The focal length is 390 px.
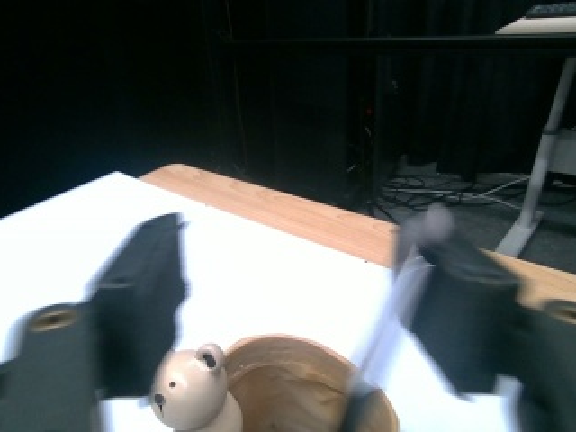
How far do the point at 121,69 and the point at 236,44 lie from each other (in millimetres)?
386

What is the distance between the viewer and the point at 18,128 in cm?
103.6

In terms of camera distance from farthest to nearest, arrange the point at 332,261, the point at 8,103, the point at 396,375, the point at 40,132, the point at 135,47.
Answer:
the point at 135,47 > the point at 40,132 > the point at 8,103 > the point at 332,261 > the point at 396,375

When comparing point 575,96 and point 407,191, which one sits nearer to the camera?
point 575,96

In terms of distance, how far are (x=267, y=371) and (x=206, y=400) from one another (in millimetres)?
55

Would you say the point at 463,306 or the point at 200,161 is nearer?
the point at 463,306

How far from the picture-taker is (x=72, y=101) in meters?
1.139

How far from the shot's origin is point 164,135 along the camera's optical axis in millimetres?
1433

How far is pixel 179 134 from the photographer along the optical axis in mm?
1476

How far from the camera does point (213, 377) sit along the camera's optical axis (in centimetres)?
12.8

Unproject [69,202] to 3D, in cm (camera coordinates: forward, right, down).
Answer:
(47.8, -28.0, -1.7)

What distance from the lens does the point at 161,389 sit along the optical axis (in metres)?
0.125

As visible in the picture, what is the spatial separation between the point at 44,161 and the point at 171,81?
52.7cm

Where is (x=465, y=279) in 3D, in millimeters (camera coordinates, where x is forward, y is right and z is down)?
(69, 30, 11)

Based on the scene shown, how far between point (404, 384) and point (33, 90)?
1213 millimetres

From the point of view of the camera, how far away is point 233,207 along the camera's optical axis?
18.80 inches

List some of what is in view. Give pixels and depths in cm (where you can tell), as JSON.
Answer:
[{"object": "tan sack-shaped holder", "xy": [297, 378], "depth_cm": 17.7}, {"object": "slim pen-like stick", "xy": [400, 297]}]

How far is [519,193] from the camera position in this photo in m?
1.801
